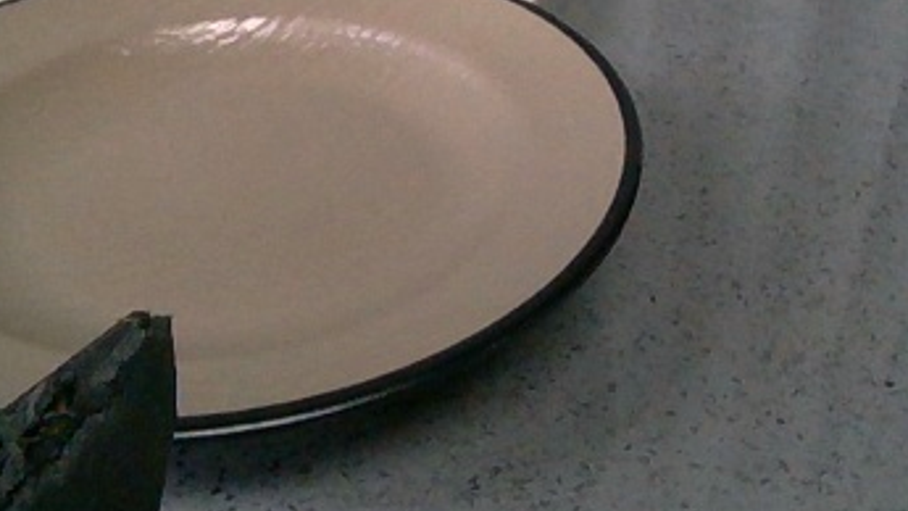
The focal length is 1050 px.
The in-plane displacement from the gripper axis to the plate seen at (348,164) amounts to 5 cm to the left and 11 cm down.
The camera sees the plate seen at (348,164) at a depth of 33 cm.
